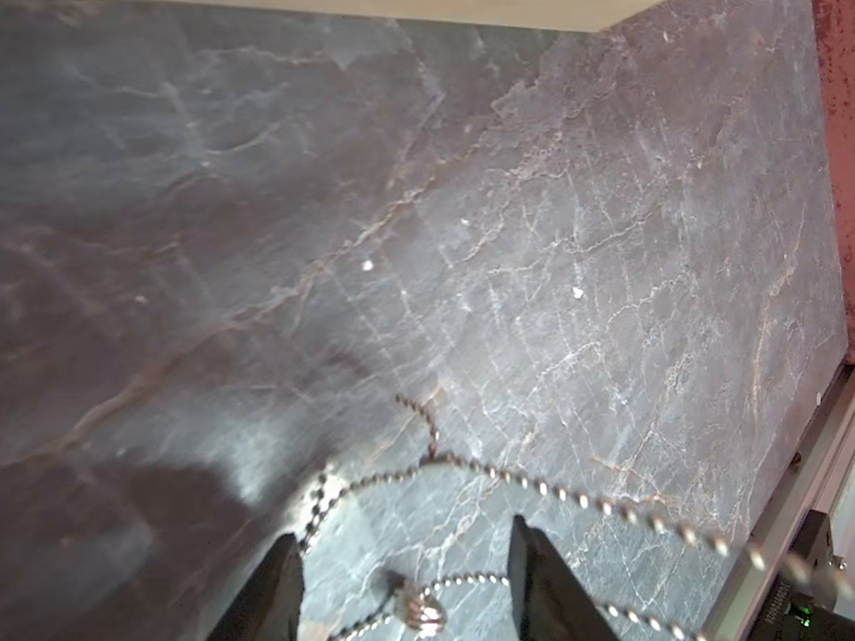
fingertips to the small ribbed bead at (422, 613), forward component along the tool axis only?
0.7 inches
